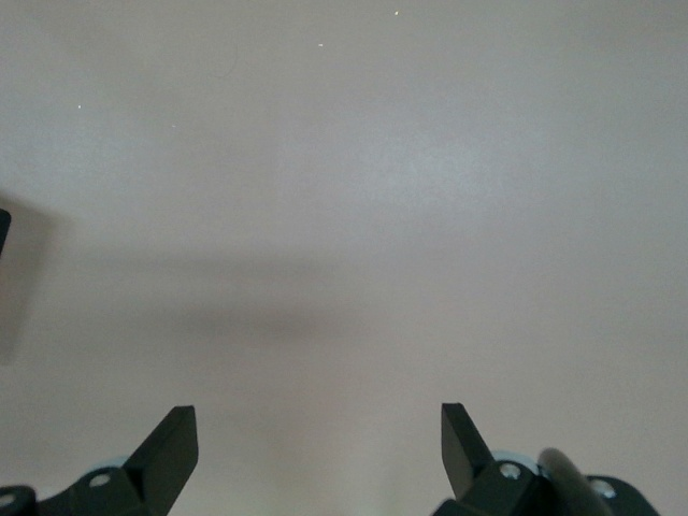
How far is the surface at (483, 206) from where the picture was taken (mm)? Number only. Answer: 606
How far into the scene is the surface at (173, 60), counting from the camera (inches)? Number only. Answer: 23.2
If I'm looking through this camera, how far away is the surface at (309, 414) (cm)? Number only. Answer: 65.0
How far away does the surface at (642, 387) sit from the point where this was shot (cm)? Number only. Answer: 63.4
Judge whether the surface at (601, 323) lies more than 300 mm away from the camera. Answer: yep
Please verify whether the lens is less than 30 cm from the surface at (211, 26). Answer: nope
